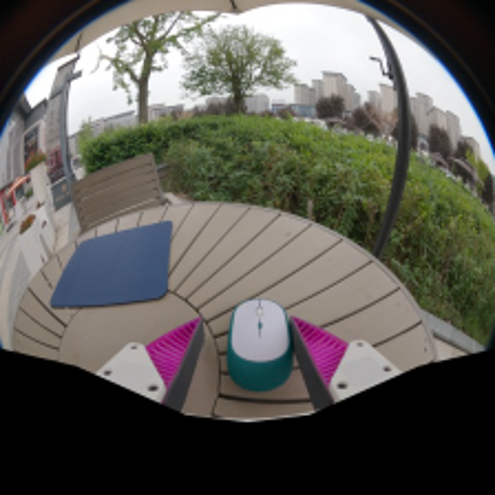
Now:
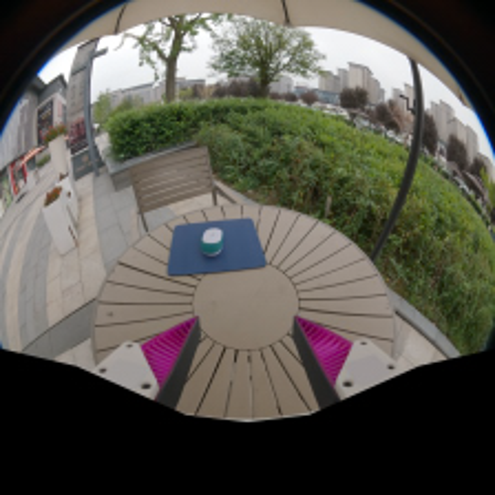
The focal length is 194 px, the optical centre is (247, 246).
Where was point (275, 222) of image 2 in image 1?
[207, 222]
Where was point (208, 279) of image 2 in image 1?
[81, 316]
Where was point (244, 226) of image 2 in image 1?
[156, 233]
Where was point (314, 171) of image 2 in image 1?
[290, 174]
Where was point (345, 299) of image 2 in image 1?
hidden
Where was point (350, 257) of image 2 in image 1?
[343, 262]
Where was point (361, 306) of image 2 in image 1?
hidden
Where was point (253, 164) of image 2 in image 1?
[223, 178]
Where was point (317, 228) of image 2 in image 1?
[278, 222]
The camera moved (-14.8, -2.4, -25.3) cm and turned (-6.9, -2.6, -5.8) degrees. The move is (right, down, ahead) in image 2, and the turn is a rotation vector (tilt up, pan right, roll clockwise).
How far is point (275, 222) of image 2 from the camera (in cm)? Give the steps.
Match in image 1: (207, 222)
Lens distortion: small
With the camera's turn undone = (207, 222) rotated by (6.9, 2.6, 5.8) degrees = (219, 195)
Disparity in x = 219 − 275 = -56 px
Pixels from centre = 219 − 247 = -28 px
Depth = (focal length × move right − pixels from centre × move ahead) ÷ disparity = (194 × (-14.8) − (-28) × (-25.3)) ÷ (-56) = (-2871.2 − 708.4) ÷ (-56) = -3579.6 ÷ (-56) = 63.9 cm
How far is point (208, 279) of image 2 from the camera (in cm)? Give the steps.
Match in image 1: (81, 316)
Lens distortion: too large to triangulate
Depth ≈ 45.8 cm
